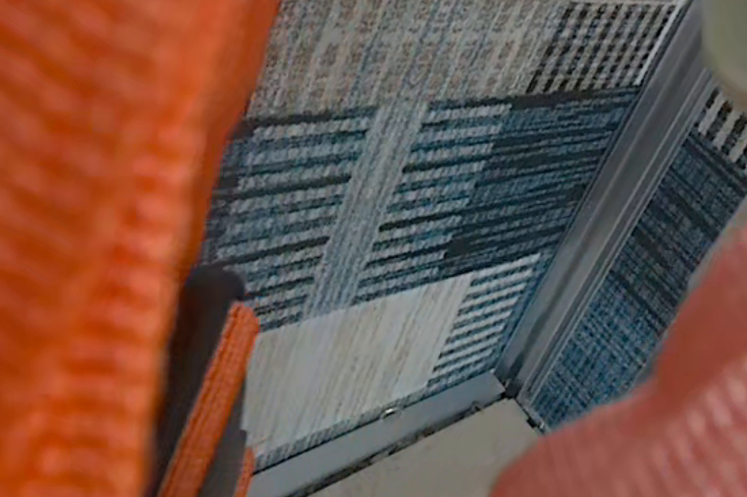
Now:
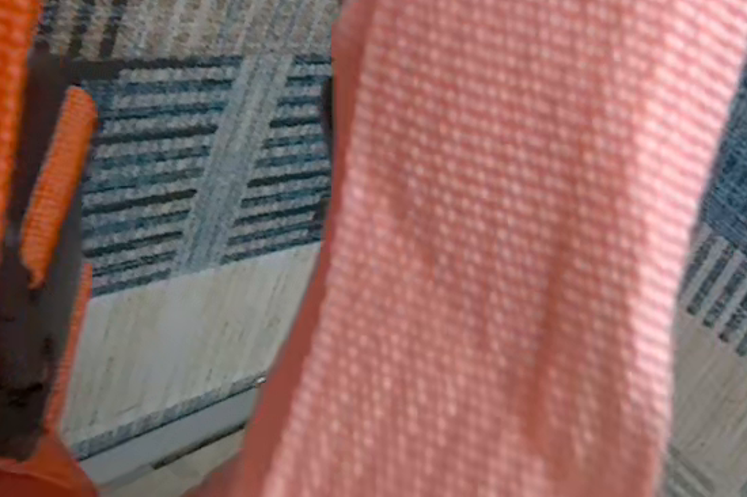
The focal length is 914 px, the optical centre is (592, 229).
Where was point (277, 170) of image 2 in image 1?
[410, 213]
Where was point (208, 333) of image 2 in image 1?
[338, 371]
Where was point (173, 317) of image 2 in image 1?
[304, 357]
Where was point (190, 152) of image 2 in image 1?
[323, 202]
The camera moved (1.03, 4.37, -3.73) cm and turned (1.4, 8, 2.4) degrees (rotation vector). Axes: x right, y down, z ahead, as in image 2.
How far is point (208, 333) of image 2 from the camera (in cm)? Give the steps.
In image 1: (338, 371)
Lens distortion: small, but non-square pixels can throw off triangulation
Depth ≈ 58.0 cm
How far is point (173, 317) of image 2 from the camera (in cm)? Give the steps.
In image 1: (304, 357)
Lens distortion: small, but non-square pixels can throw off triangulation
Depth ≈ 54.4 cm
